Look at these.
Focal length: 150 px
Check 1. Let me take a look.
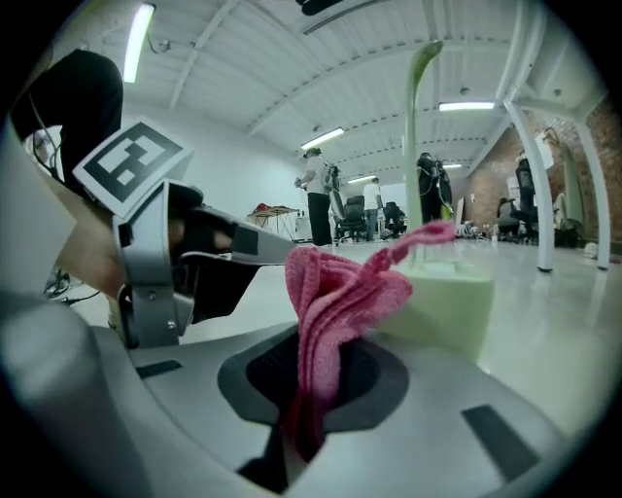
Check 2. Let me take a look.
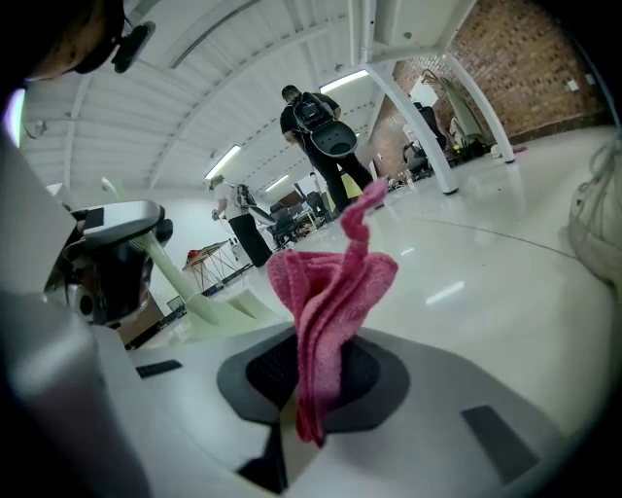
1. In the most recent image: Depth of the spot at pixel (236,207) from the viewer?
6.2ft
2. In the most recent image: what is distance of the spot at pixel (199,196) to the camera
11.1ft
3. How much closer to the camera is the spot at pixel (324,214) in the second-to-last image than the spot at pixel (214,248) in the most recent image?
1.1ft
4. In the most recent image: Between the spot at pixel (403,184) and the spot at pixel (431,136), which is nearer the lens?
the spot at pixel (431,136)
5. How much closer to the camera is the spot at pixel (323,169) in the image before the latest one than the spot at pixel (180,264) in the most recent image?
1.1ft
